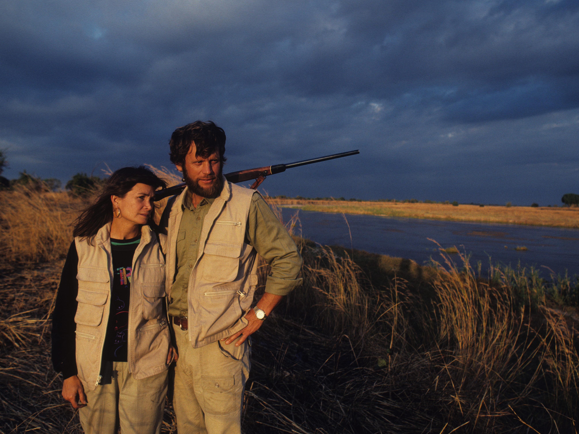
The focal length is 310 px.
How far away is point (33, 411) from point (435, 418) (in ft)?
11.1

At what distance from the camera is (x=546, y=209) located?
1798 inches

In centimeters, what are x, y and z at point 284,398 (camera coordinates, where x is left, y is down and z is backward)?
(5, 160, -265)

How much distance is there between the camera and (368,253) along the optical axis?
36.5 feet

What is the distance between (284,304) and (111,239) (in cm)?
363

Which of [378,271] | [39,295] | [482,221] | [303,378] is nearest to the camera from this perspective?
[303,378]

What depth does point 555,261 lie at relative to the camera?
12.6m

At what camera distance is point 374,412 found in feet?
9.03

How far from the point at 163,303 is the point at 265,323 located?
8.37 ft

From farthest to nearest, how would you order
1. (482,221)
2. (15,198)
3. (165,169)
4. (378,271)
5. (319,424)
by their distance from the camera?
(482,221) > (378,271) > (15,198) > (165,169) > (319,424)

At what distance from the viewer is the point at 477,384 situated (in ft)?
11.4

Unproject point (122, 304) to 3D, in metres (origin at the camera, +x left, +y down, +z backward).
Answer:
(0.96, 0.51, -1.71)

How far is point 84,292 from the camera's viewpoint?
158cm

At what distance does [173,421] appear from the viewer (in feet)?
7.67

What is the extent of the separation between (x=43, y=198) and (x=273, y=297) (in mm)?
7403

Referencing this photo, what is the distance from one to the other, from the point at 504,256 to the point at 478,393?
12018 millimetres

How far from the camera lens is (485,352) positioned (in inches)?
153

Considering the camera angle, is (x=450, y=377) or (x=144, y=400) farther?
(x=450, y=377)

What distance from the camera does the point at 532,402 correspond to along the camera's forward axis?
3.93 m

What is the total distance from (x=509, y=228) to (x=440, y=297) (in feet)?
80.2

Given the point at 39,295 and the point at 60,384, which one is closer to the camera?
the point at 60,384

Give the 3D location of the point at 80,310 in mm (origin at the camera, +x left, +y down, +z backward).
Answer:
(1127, 505, -1585)

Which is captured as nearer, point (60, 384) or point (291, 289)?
point (291, 289)
